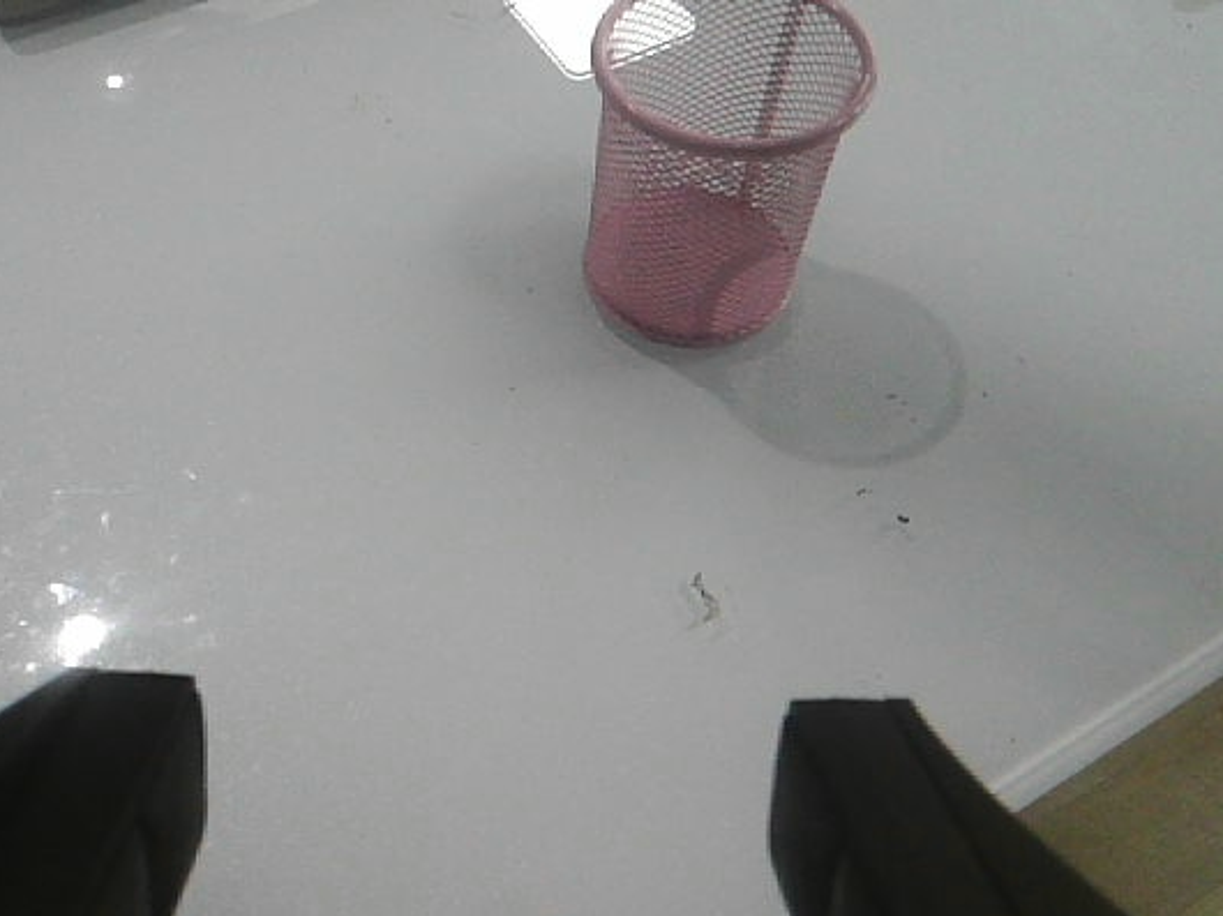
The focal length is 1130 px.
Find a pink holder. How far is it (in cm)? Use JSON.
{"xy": [730, 98], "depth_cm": 40.5}
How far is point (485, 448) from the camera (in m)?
0.399
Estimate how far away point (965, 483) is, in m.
0.392
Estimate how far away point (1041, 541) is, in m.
0.380
